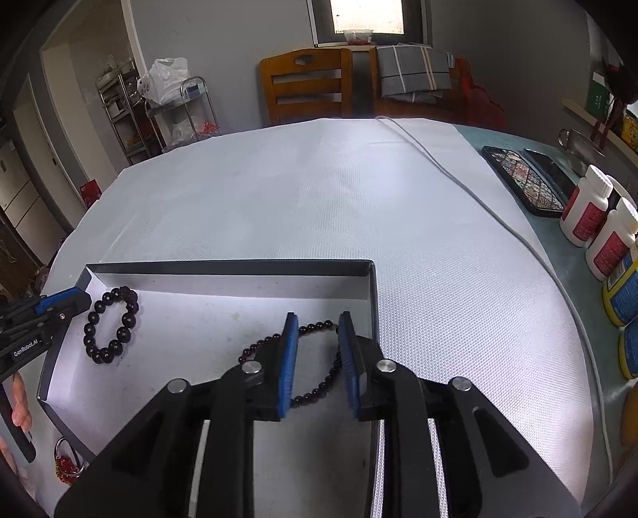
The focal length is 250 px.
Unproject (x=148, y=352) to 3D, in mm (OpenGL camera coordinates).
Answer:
(-135, -73, -154)

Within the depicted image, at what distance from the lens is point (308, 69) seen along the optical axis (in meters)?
0.81

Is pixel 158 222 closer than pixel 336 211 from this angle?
No

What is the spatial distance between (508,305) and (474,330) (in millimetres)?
42

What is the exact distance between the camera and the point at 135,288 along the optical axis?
192 mm

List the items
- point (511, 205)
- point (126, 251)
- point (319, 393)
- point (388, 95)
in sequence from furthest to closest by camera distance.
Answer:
point (388, 95) > point (126, 251) > point (511, 205) > point (319, 393)

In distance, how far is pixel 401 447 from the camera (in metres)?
0.04

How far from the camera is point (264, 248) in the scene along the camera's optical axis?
0.700 feet

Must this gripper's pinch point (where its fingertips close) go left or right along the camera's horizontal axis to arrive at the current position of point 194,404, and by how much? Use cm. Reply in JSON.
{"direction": "left", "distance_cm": 3.9}

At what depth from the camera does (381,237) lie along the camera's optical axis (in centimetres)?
20.4

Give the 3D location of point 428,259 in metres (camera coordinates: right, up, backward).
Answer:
(0.091, 0.002, -0.183)

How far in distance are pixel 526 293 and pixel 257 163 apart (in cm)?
35.3

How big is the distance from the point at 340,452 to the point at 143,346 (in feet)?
0.56

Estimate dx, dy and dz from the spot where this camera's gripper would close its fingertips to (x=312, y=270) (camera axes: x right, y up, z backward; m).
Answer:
(-0.003, 0.031, -0.021)

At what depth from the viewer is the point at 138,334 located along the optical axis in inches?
6.50

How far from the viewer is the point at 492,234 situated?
0.620ft

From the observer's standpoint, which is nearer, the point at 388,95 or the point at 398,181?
the point at 398,181

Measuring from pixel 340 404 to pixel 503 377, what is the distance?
11.1 cm

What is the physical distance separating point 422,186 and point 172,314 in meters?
0.28

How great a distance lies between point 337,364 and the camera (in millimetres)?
137

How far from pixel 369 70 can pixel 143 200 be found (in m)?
0.94

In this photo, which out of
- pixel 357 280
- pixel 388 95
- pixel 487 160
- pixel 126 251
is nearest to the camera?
pixel 357 280

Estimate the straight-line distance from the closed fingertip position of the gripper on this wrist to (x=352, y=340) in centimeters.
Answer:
3.9

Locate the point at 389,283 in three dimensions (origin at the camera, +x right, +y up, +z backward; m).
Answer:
(0.054, -0.016, -0.175)

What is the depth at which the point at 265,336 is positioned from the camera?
0.515 feet

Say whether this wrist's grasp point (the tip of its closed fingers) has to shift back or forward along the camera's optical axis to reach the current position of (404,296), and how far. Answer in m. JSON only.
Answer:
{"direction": "forward", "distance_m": 0.037}

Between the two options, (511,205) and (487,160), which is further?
(487,160)
